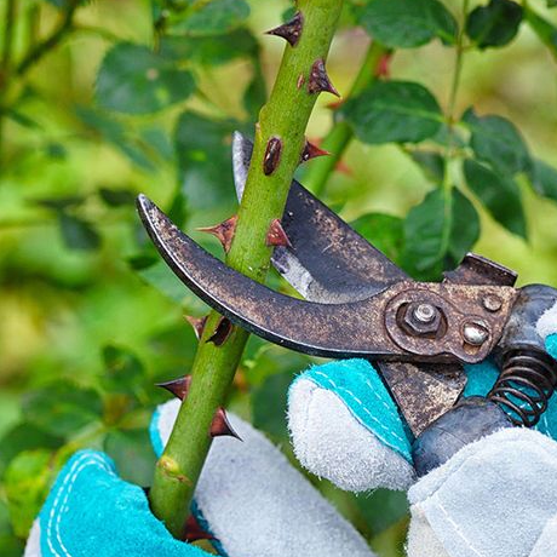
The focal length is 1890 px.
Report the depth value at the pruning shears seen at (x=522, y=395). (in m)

I'd say 0.449 metres.

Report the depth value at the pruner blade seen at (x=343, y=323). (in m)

I'd say 0.452 metres.

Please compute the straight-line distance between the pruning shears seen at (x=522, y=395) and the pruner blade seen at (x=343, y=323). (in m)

~0.046 metres

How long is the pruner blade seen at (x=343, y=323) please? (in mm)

83 millimetres or so.

